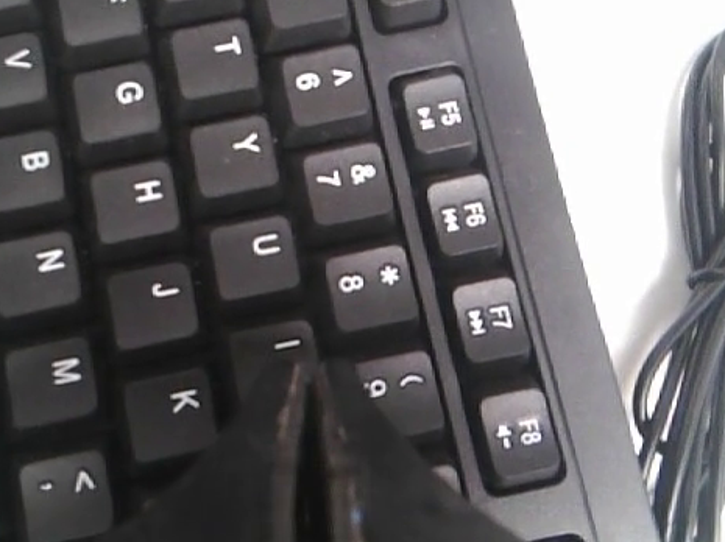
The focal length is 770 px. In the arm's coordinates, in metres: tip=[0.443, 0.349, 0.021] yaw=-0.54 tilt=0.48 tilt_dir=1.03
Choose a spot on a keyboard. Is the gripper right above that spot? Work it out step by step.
Keyboard: at (139, 148)
Spot straight below the gripper: (307, 446)
Error right in the picture ≈ -0.031 m
Error up in the picture ≈ 0.052 m
Picture right, in the arm's axes = (cos(yaw), sin(yaw)) = (cos(-0.54), sin(-0.54)) = (0.858, -0.514)
Picture up, in the arm's axes = (-sin(yaw), cos(yaw)) = (0.514, 0.858)
Move = error right × picture right + error up × picture up = -0.031 × (0.858, -0.514) + 0.052 × (0.514, 0.858) = (0.000, 0.061) m
New position = tip + move = (0.443, 0.349) + (0.000, 0.061) = (0.443, 0.410) m
Length of the move = √(0.000² + 0.061²) = 0.061 m
Lined up (within 0.02 m)? 0.061 ≥ 0.02, so no
